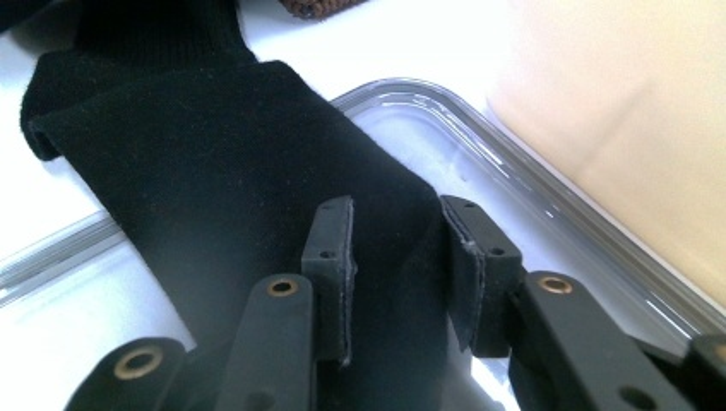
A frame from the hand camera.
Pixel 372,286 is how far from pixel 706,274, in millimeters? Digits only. 93
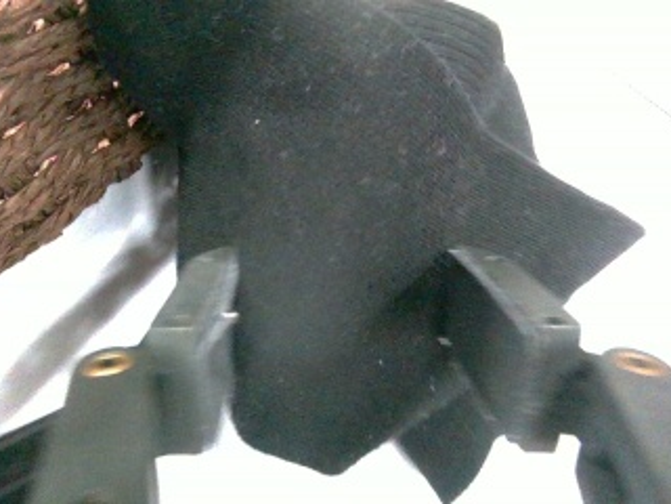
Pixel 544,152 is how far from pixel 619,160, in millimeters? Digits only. 30
